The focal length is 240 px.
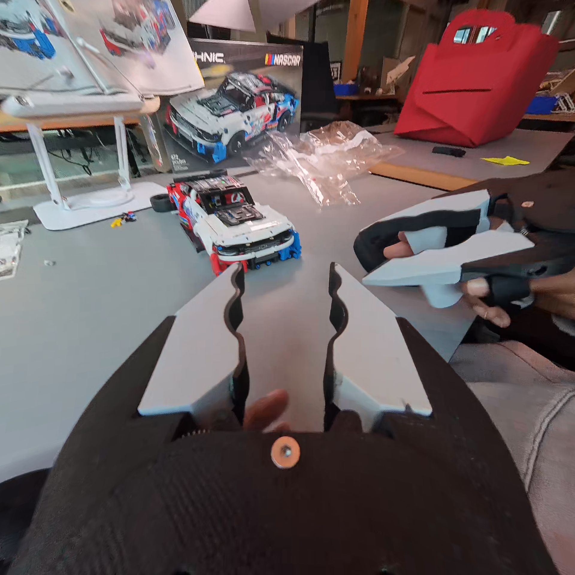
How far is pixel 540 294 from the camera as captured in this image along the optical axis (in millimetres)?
191

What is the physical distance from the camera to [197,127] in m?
0.611

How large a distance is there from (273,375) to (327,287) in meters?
0.129

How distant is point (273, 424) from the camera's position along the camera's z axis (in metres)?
0.168

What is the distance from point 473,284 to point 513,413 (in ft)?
0.279

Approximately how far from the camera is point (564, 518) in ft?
0.355

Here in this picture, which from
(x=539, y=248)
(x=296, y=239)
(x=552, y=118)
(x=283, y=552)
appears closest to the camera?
(x=283, y=552)

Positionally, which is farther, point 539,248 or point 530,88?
point 530,88

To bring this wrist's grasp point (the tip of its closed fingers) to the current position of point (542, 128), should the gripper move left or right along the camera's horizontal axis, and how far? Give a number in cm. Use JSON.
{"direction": "right", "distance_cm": 207.4}

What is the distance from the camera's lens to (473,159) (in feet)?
2.169

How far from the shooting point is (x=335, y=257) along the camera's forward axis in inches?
13.23

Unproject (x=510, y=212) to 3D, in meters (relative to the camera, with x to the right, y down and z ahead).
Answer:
(0.162, -0.055, 0.175)

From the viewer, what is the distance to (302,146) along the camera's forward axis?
667 mm

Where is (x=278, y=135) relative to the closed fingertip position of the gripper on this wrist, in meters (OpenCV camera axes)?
(-0.022, -0.383, 0.477)

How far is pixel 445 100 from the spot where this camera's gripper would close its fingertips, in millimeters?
967

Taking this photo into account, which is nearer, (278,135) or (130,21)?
(130,21)

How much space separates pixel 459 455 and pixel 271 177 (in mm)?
672

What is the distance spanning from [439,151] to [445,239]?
69.1 cm

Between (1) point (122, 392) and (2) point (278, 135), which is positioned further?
(2) point (278, 135)

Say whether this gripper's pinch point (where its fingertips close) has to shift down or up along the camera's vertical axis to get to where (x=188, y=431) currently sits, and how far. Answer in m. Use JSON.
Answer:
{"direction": "down", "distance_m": 0.051}

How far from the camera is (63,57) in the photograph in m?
0.343

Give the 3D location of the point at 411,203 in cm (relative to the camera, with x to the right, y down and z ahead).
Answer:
(25.5, -17.4, 49.7)

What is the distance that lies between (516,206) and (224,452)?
227mm

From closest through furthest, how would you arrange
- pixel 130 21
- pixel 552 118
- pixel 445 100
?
1. pixel 130 21
2. pixel 445 100
3. pixel 552 118

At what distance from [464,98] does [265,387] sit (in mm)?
1010

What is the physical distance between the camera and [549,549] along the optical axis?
0.343 feet

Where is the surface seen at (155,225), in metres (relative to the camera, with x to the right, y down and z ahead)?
(-0.223, -0.106, 0.410)
